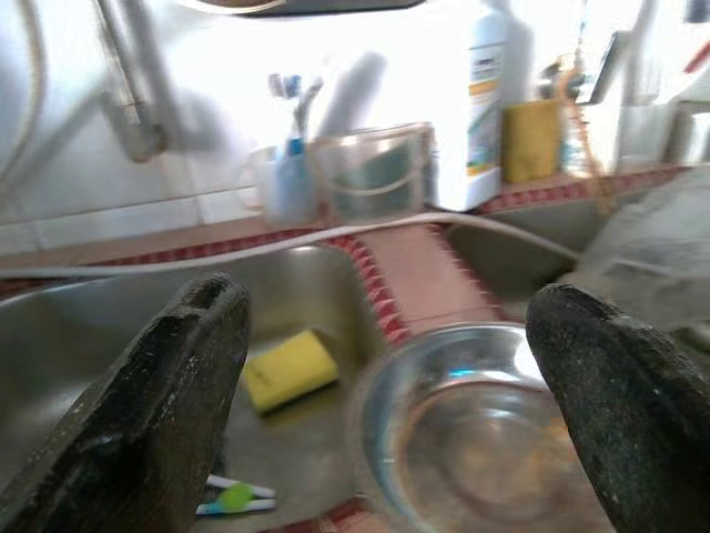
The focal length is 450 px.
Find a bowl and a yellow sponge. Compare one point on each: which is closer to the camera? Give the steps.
Bowl: at (462, 446), depth ≈ 22.6 cm
Yellow sponge: at (296, 366), depth ≈ 49.0 cm
Compare the depths: 22.6 < 49.0
Closer: bowl
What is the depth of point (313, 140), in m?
0.475
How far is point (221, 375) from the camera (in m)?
0.084
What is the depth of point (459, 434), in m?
0.232
